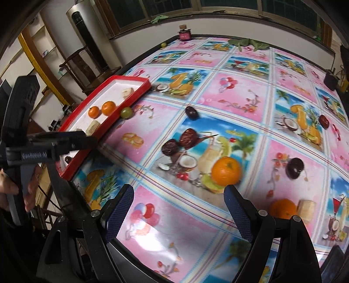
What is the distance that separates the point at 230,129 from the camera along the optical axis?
198 millimetres

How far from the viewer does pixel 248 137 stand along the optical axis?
18.4 cm

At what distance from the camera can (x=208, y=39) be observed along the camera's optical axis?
453 millimetres

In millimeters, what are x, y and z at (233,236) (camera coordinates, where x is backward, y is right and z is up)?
(-125, 65, -102)

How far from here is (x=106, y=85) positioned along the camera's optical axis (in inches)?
14.57

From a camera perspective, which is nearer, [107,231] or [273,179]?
[107,231]

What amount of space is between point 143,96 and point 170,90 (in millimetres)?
68

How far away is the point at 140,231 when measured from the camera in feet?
0.488

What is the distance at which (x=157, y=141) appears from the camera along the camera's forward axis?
0.217m

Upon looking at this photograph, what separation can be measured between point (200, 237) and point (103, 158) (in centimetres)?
21.1

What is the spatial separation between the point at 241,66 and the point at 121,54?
6.948 feet

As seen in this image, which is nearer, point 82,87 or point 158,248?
point 158,248

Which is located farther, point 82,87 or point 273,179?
point 82,87

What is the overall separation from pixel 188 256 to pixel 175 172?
11.5cm

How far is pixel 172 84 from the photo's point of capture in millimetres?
295

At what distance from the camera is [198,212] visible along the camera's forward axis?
0.491 feet

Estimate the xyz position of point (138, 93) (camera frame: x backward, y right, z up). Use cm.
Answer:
(-27.3, -8.9, 12.5)

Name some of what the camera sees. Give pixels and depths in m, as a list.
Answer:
- fruit-printed tablecloth [229,96]: 0.235 m
